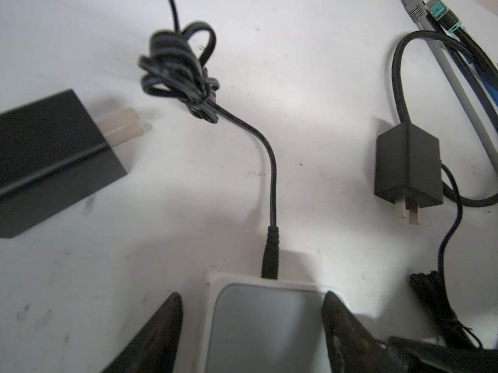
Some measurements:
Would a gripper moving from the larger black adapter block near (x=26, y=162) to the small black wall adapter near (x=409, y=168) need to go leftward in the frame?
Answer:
no
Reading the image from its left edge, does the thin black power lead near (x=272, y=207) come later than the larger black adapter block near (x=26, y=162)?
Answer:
yes
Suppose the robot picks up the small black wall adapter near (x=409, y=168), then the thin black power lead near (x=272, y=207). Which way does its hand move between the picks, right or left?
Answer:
left
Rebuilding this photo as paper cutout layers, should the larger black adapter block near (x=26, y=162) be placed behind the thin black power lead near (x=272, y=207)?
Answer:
no
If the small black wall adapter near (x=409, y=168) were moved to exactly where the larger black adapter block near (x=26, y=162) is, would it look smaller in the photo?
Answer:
no
